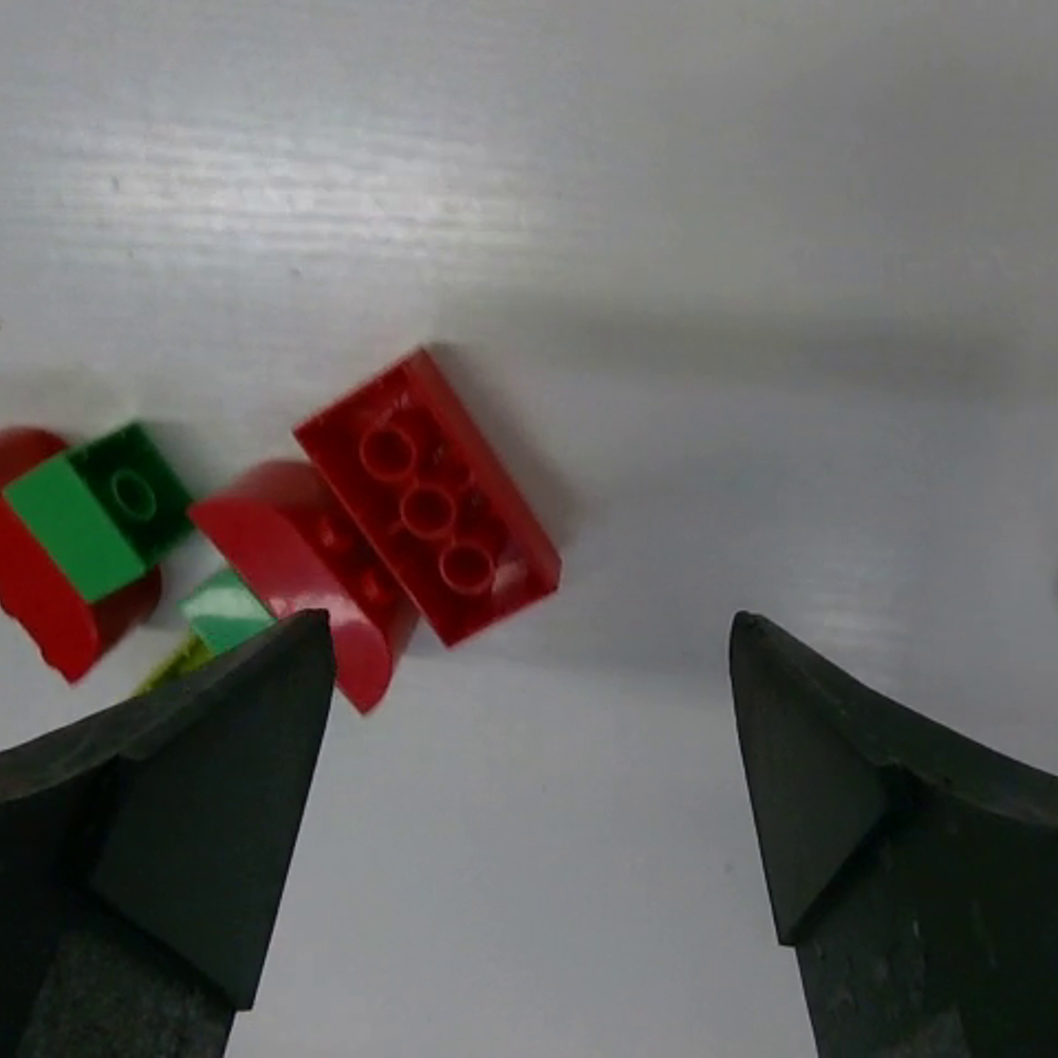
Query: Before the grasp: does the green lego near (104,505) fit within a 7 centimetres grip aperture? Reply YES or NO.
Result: YES
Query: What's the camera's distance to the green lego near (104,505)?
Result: Roughly 19.4 centimetres
